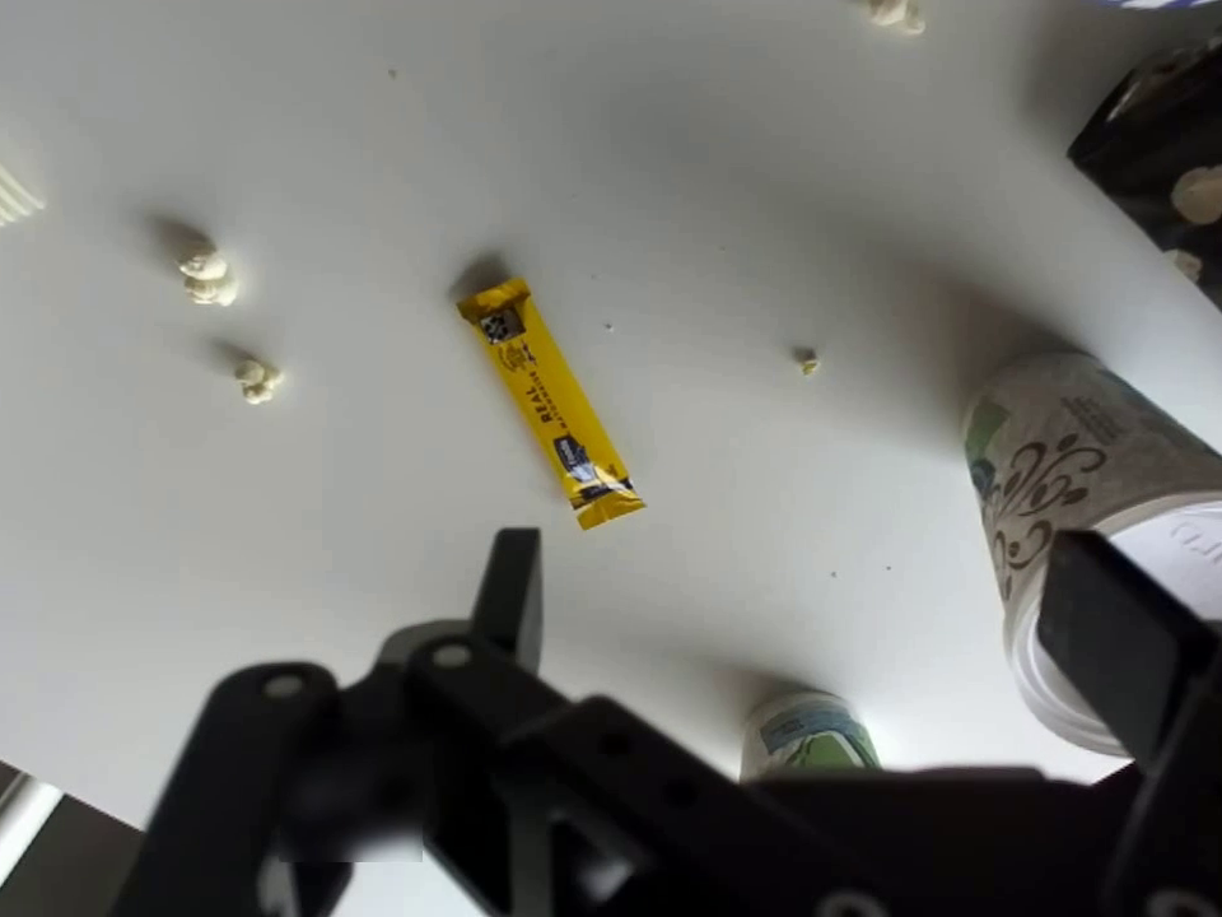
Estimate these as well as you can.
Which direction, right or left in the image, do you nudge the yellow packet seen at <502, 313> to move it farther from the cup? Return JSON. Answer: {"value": "left"}
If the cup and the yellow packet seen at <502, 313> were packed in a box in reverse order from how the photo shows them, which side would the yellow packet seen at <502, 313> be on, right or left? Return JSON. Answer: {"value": "right"}
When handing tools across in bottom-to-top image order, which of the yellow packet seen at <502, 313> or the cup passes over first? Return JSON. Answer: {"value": "the cup"}
